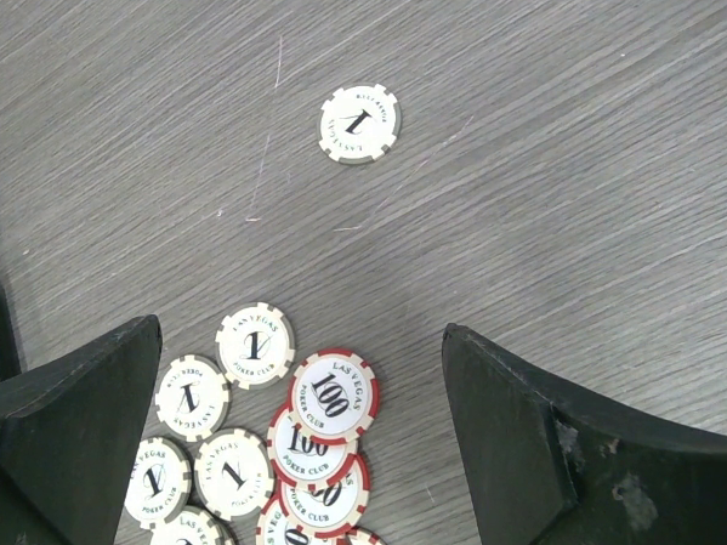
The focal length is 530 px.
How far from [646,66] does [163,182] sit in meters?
0.223

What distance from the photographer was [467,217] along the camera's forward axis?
22.6 centimetres

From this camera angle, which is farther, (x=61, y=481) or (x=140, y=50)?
(x=140, y=50)

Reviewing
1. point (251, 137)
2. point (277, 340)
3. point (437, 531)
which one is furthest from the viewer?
point (251, 137)

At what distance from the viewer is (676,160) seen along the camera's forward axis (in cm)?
21.1

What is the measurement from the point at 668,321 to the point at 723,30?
0.373 ft

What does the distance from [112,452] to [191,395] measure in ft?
0.434

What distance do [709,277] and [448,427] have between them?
11.0 centimetres

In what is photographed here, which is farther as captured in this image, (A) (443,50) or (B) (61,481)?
(A) (443,50)

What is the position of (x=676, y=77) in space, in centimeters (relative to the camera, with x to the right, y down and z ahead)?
(12.0, -7.6, 21.6)

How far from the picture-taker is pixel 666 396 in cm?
19.9

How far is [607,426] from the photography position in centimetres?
7.8

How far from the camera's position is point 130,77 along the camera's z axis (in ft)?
0.922

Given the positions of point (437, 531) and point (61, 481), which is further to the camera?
point (437, 531)

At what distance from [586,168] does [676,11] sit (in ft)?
0.232

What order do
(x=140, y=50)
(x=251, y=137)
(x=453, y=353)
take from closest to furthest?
1. (x=453, y=353)
2. (x=251, y=137)
3. (x=140, y=50)

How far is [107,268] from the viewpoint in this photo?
26.5 centimetres

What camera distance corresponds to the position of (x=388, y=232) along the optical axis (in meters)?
0.233

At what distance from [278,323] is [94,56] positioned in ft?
0.651

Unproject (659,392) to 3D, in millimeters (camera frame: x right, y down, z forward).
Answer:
(106, 43, 200)

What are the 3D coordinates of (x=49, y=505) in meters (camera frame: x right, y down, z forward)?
(-0.053, 0.039, 0.083)

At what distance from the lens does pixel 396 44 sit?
247 millimetres

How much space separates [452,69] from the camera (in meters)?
0.238
